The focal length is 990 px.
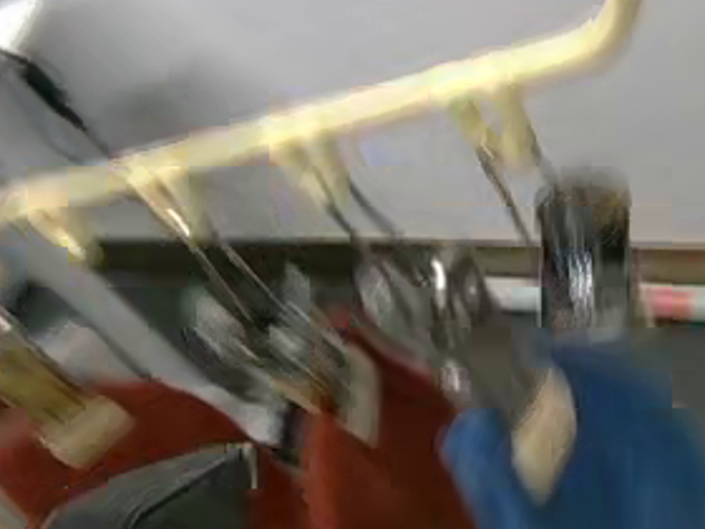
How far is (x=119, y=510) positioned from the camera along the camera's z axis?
0.083m

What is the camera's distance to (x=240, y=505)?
0.336 ft

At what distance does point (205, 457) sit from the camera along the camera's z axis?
3.92 inches

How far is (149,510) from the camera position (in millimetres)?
82
